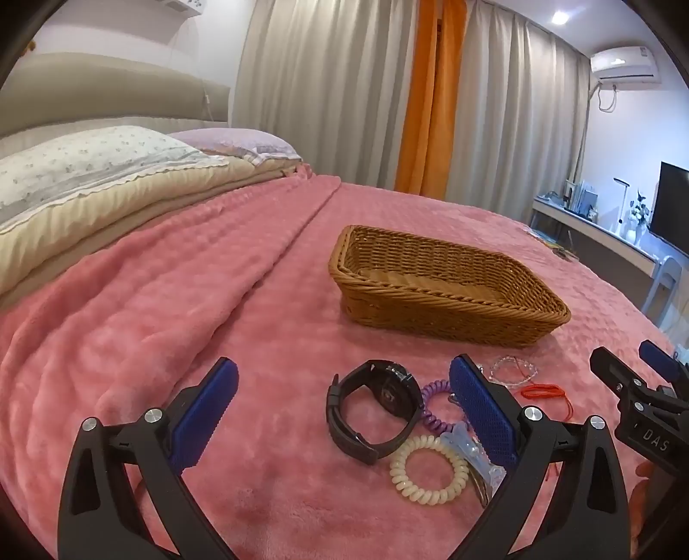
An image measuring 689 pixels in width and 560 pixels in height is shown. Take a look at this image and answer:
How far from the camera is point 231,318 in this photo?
24.2cm

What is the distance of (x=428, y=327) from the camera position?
259 millimetres

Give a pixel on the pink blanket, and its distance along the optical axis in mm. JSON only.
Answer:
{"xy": [172, 302], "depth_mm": 230}

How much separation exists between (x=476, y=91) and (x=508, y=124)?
382 mm

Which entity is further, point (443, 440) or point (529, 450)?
point (443, 440)

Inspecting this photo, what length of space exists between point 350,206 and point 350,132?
51.00 inches

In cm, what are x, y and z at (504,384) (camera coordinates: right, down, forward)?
(15.2, 9.4, 20.7)

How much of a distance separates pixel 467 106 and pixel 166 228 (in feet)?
7.221

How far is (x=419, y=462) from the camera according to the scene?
0.139m

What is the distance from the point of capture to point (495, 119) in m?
1.570

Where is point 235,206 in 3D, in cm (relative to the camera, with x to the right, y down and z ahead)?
(-24.6, -18.0, 54.9)

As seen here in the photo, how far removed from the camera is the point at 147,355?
142 mm

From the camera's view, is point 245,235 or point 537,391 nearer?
point 537,391

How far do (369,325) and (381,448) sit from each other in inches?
5.62

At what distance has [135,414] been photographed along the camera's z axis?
11.2cm

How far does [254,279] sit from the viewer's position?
297mm

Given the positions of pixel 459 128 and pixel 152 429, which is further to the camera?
pixel 459 128

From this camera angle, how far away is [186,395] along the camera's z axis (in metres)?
0.073
